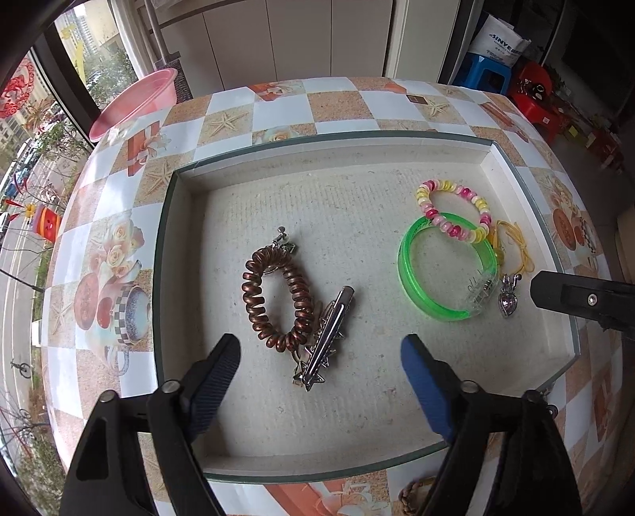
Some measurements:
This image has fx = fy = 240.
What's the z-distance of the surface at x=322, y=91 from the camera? That's 239 mm.
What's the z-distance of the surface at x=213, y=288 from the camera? That's 156 mm.
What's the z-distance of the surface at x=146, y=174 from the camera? That's 195 mm.
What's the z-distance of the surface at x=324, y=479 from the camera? That's 89 mm.
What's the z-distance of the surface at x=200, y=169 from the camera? That's 160 mm.
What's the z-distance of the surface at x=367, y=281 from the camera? That's 155 mm.
